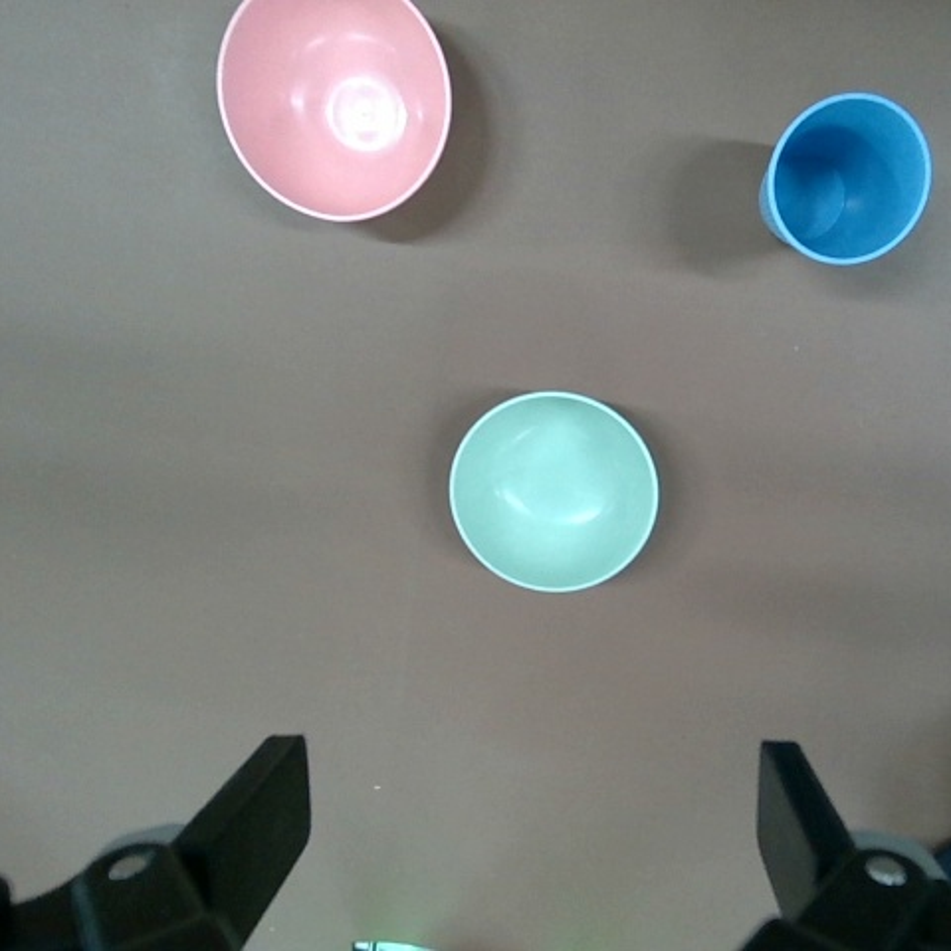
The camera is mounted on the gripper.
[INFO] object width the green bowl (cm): 13.5
